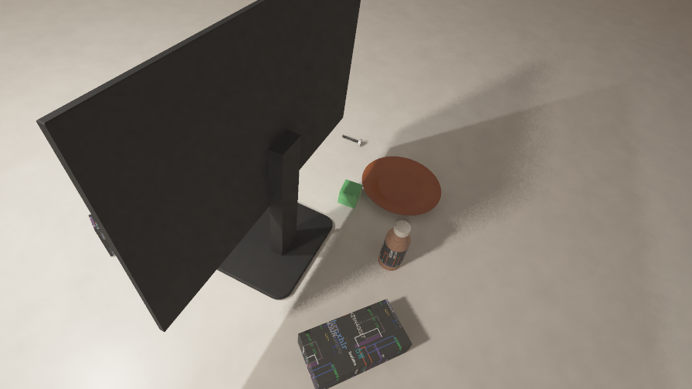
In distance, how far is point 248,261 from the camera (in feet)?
2.40

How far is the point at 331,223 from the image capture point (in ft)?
2.69

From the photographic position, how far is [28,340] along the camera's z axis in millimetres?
601

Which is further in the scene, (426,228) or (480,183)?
(480,183)

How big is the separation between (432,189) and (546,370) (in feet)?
1.44

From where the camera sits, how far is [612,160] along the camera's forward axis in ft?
3.68

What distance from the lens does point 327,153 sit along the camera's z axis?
3.222ft

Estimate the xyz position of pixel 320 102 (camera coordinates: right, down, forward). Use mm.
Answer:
(-45, -166, 683)

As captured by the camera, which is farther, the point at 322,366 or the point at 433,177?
the point at 433,177

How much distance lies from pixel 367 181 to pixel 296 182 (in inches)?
11.63

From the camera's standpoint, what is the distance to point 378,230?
0.84 m

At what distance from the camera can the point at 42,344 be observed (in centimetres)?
60.0

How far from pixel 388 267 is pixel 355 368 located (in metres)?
0.22

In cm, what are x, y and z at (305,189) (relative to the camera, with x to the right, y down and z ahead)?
(-9.5, -1.2, 88.9)

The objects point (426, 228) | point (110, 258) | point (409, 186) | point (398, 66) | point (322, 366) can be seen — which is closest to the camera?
point (322, 366)

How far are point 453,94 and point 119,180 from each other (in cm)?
112.6

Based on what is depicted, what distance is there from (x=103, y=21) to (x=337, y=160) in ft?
3.24

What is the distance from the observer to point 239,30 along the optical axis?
1.268ft

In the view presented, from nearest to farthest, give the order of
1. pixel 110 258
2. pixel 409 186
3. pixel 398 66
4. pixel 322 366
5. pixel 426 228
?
pixel 322 366 < pixel 110 258 < pixel 426 228 < pixel 409 186 < pixel 398 66

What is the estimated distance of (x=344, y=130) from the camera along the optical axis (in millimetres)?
1052

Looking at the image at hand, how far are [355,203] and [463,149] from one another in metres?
0.40

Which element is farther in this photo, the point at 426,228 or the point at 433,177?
the point at 433,177

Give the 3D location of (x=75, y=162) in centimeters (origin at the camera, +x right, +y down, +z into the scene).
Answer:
(-19.6, -2.3, 27.5)
